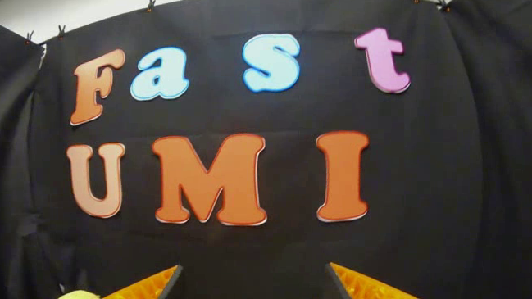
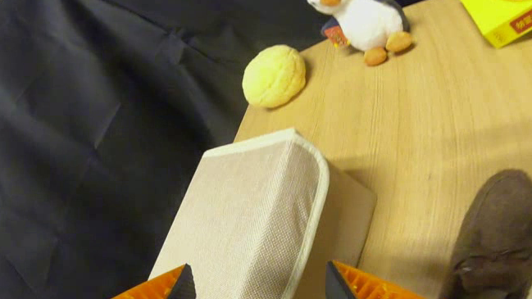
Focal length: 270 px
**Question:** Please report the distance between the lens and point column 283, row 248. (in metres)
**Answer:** 0.203

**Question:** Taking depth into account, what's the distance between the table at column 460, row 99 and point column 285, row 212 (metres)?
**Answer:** 0.297

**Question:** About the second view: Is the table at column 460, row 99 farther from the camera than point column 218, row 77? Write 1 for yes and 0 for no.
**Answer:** 0

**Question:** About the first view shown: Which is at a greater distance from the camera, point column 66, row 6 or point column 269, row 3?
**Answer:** point column 66, row 6

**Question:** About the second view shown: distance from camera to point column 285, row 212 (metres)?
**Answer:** 0.211

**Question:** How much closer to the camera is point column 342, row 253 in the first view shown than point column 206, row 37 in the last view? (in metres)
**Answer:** 0.191

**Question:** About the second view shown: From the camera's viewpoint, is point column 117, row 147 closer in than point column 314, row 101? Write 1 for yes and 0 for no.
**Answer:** 0

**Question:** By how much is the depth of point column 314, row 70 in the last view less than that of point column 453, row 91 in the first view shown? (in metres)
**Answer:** 0.194

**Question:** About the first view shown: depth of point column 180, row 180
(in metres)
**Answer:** 0.826

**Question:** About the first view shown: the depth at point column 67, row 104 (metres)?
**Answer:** 0.933

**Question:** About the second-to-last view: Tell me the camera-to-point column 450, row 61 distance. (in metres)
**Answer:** 0.825

